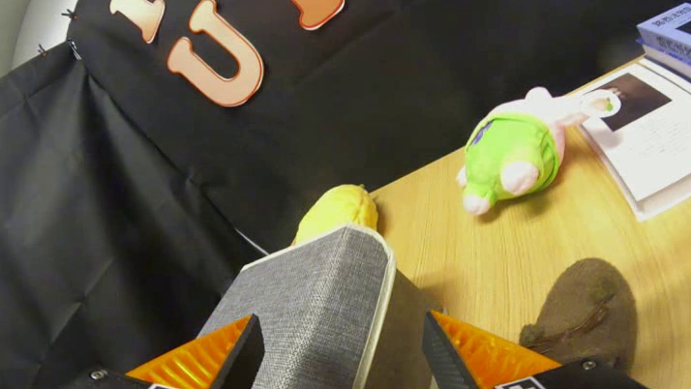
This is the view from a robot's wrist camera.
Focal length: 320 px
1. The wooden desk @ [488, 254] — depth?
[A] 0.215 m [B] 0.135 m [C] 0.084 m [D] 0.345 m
[D] 0.345 m
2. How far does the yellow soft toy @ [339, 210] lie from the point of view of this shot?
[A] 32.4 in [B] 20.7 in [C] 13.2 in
[B] 20.7 in
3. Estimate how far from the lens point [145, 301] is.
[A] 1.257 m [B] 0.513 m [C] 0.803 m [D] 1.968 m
[C] 0.803 m
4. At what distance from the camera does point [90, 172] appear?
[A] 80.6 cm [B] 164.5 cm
[A] 80.6 cm
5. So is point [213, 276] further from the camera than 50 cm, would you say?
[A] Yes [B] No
[A] Yes
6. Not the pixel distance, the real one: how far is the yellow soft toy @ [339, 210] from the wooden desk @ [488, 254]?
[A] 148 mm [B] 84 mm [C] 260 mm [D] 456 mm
[C] 260 mm
